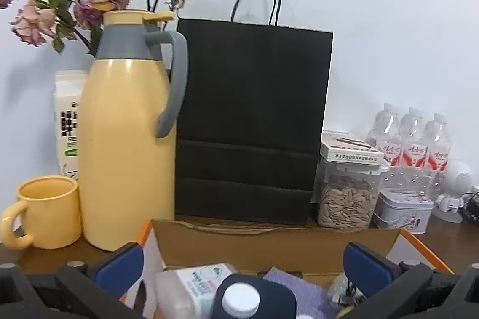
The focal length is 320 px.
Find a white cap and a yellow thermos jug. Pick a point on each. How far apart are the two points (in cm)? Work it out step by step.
White cap: at (241, 300), depth ≈ 23.6 cm
Yellow thermos jug: at (126, 147), depth ≈ 35.7 cm
Gap across the image ≈ 19.0 cm
Depth gap = 35.7 − 23.6 = 12.1 cm
Total distance = √(gap across the image² + depth gap²) = √(19.0² + 12.1²) = 22.5 cm
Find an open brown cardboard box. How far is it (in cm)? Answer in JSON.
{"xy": [275, 244], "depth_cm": 36.7}
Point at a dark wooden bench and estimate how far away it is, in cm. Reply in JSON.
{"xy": [35, 260], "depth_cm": 33.5}
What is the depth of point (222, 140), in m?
0.51
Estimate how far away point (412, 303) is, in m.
0.07
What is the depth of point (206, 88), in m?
0.49
